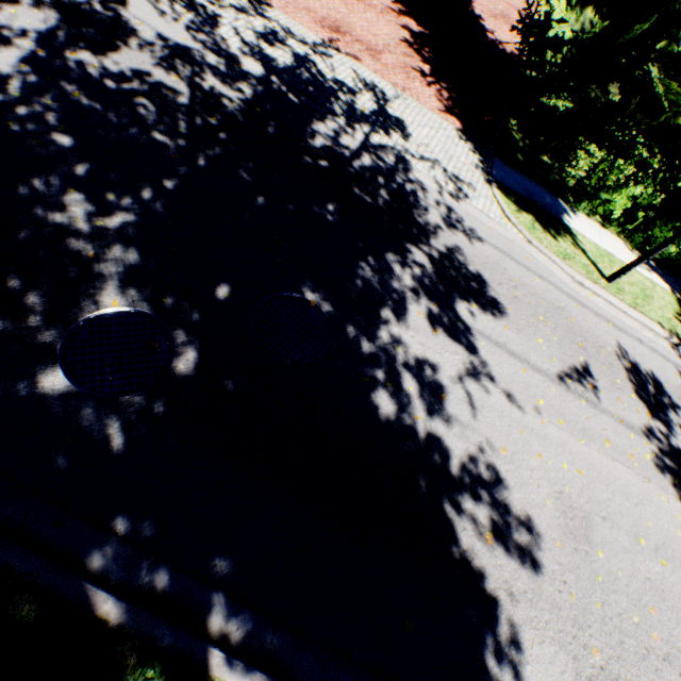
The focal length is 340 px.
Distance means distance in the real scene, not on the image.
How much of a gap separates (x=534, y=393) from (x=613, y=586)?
2826 mm

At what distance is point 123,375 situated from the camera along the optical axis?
3873 mm

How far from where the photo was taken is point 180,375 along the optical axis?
408cm

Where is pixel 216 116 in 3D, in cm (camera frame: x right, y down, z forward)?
(-239, -432, 657)

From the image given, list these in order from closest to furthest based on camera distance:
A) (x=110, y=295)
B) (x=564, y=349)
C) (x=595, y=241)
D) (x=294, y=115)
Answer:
(x=110, y=295)
(x=564, y=349)
(x=294, y=115)
(x=595, y=241)

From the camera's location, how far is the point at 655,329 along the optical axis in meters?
8.48

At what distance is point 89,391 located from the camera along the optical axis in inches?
145

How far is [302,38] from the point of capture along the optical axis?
9406mm

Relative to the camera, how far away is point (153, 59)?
673cm

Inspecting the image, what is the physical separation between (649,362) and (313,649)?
8.97m

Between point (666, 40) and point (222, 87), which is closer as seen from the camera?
point (222, 87)

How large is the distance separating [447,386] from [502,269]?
3.60 metres

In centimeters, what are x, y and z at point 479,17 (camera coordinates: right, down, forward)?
(569, -1324, 1396)

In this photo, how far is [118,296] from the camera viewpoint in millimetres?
4273

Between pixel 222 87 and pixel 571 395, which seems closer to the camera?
pixel 571 395

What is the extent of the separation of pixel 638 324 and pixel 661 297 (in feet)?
5.90

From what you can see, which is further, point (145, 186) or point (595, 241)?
point (595, 241)

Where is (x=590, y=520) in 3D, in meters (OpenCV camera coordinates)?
(3.76, 2.72, 5.13)

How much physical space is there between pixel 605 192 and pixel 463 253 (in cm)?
660

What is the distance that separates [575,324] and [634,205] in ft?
9.74

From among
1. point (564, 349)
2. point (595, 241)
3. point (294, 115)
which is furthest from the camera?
point (595, 241)

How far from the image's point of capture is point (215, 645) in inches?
120

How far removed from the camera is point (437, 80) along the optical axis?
35.9 ft
